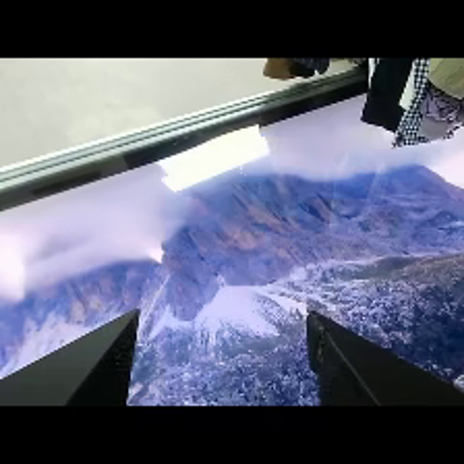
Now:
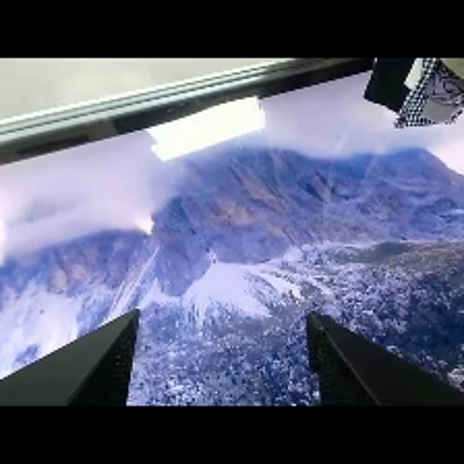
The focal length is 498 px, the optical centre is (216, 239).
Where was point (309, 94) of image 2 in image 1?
[309, 119]
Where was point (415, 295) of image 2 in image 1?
[419, 306]
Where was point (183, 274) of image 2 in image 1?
[194, 299]
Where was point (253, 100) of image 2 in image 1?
[255, 129]
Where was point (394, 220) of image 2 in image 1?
[396, 236]
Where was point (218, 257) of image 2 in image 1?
[226, 281]
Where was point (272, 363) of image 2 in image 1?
[282, 379]
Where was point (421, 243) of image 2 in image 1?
[423, 256]
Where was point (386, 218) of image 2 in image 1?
[387, 234]
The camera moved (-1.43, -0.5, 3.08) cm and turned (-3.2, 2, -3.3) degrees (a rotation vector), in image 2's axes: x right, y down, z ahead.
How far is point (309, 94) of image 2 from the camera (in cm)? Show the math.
Same point in image 1: (309, 119)
Lens distortion: small
With the camera's turn undone = (309, 119) rotated by (3.2, -2, 3.3) degrees = (300, 95)
Parallax in x = 300 − 309 = -9 px, too small to triangulate
Estimated depth ≈ 91.2 cm
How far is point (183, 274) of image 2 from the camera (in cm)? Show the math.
Same point in image 1: (194, 299)
Lens distortion: small
With the camera's turn undone = (194, 299) rotated by (3.2, -2, 3.3) degrees = (174, 269)
Parallax in x = 174 − 183 = -9 px, too small to triangulate
Estimated depth ≈ 63.6 cm
